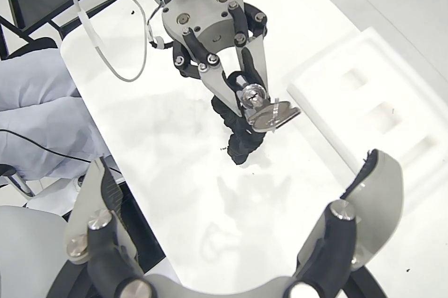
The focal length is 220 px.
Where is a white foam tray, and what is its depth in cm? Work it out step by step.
Pixel: (362, 96)
Opposite edges: (325, 53), (439, 184)
Span in the image = √((439 - 325)² + (184 - 53)²) = 174 px
True span ≈ 31.7 cm
Distance from the camera = focal length · true span / span in the image = 220 · 31.7 / 174 = 40.1 cm
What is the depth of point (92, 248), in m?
0.073
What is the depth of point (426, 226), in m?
0.389
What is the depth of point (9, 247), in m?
0.311
